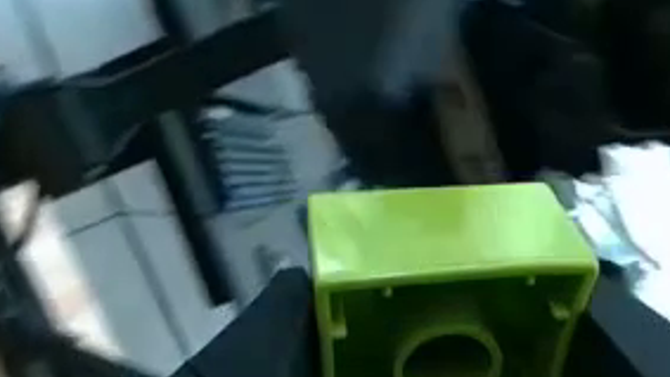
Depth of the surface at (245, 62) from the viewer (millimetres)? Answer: 593 millimetres
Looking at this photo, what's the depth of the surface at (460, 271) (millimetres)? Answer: 83 millimetres
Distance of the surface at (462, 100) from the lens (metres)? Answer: 0.188 metres
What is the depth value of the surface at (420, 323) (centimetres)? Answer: 8.9 centimetres
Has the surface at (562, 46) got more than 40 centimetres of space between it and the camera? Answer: nope
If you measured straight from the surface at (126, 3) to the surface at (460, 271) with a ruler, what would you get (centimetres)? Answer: 385.6 centimetres
